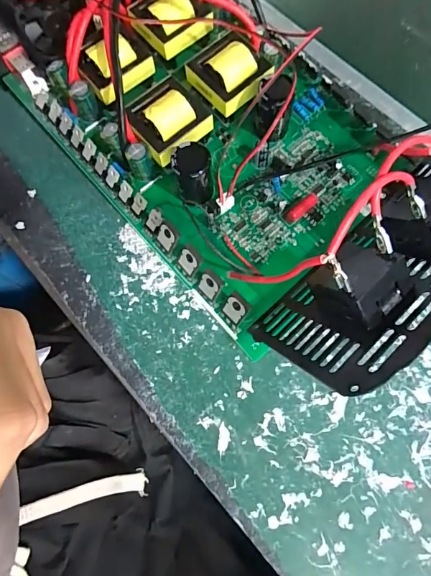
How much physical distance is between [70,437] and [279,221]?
1.008ft

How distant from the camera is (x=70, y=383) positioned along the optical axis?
413mm

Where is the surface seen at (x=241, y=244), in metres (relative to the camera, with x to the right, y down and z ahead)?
(0.017, -0.030, 0.276)

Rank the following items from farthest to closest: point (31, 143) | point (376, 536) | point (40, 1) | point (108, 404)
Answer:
1. point (108, 404)
2. point (31, 143)
3. point (40, 1)
4. point (376, 536)

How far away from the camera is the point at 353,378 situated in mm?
180

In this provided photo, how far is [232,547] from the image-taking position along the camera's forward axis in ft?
1.577

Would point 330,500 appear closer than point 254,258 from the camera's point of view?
Yes

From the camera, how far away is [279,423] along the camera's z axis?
24.8 centimetres

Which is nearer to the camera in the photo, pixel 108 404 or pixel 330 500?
pixel 330 500

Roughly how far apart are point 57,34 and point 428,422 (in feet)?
1.204

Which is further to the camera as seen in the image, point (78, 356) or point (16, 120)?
point (78, 356)

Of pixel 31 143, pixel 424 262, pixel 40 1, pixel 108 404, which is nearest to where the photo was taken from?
pixel 424 262

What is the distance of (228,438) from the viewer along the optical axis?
247mm

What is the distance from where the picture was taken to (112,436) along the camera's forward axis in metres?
0.439

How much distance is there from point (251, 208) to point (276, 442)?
0.502ft

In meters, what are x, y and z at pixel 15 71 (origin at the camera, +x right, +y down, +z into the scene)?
(-0.152, -0.165, 0.309)

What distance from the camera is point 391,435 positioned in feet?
0.796

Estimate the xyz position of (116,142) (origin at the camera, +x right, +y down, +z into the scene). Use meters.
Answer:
(-0.067, -0.098, 0.272)

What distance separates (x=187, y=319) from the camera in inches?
10.56

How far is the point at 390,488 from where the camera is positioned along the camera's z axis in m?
0.235

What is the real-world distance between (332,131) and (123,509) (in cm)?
41.7

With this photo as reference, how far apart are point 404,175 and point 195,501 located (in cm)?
43.1

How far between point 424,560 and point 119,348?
213 mm
